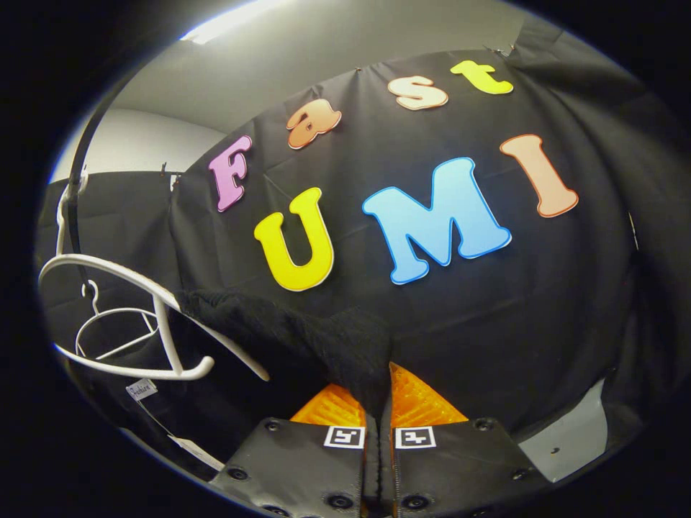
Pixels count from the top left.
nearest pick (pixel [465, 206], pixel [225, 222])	pixel [465, 206]
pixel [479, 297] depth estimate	46.6cm
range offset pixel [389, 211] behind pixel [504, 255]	12.4cm
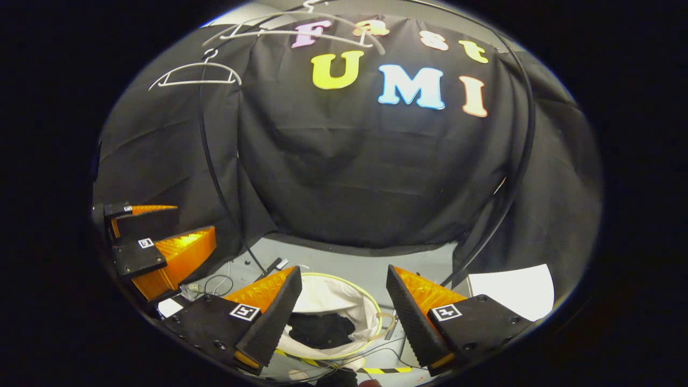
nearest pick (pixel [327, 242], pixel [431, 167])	pixel [431, 167]
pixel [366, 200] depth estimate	88.2cm
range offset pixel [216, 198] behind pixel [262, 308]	68.0cm
